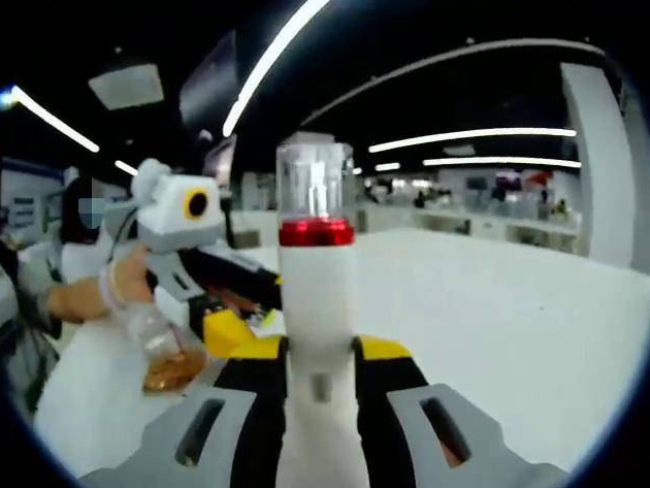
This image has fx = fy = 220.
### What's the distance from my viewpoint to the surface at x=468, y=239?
73.9 centimeters.

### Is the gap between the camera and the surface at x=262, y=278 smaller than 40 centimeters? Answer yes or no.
Yes.

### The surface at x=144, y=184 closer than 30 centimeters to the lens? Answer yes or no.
Yes.

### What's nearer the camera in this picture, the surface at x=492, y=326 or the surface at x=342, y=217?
The surface at x=342, y=217.

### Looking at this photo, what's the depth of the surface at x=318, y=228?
9.3 centimeters.

